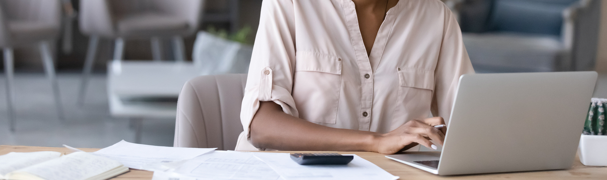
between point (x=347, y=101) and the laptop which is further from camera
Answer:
Point (x=347, y=101), by depth.
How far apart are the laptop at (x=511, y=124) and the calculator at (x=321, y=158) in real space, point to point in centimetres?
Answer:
It's about 34 cm.
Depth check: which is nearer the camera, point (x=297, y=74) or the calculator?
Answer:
The nearer one is the calculator.
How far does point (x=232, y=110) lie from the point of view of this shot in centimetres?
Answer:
I'd estimate 186 cm.
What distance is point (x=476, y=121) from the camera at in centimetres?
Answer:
Depth: 120 cm.
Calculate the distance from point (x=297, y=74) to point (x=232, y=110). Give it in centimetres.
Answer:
The distance is about 26 cm.
